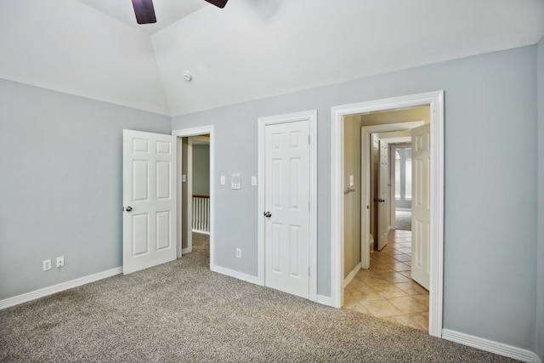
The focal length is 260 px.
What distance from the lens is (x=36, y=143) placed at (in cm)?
289

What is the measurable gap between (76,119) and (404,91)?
149 inches

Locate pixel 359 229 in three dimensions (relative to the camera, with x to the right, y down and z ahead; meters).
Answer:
(1.34, 0.73, 3.89)

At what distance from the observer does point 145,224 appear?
3797mm

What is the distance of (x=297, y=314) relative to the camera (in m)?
2.59

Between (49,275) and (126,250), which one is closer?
(49,275)

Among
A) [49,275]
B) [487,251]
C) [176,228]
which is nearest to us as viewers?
[487,251]

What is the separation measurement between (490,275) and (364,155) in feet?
7.25

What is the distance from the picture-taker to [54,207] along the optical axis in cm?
305

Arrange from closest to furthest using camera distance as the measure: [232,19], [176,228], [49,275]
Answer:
[232,19]
[49,275]
[176,228]

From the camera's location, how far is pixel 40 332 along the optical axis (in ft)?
7.43

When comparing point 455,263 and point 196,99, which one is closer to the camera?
point 455,263

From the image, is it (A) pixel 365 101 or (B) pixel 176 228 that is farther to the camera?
(B) pixel 176 228

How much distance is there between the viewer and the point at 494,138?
6.60 ft

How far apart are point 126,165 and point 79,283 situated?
1.61 meters

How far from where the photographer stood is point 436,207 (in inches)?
86.8

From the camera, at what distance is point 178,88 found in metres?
3.68

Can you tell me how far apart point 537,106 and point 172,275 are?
4.20 m

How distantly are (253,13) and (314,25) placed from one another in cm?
59

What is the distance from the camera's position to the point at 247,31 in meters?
2.56

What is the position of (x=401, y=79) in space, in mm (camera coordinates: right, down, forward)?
(1208, -950, 2381)

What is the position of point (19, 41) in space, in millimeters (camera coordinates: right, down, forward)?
(-2439, -1353, 2465)

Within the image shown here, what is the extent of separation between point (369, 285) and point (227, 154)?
8.54ft
